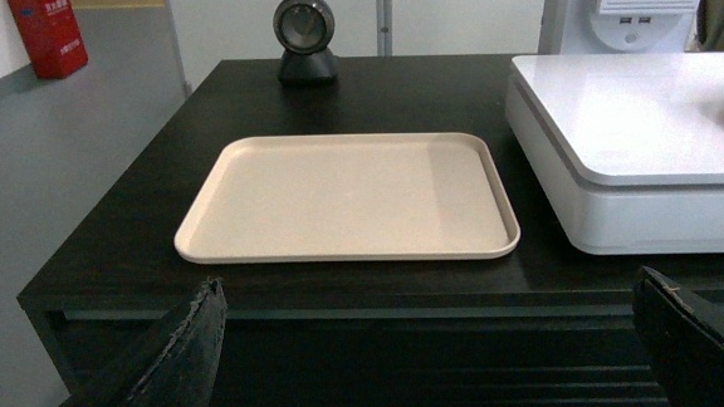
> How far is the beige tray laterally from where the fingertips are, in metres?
Left 0.011 m
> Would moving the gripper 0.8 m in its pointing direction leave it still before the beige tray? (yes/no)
No
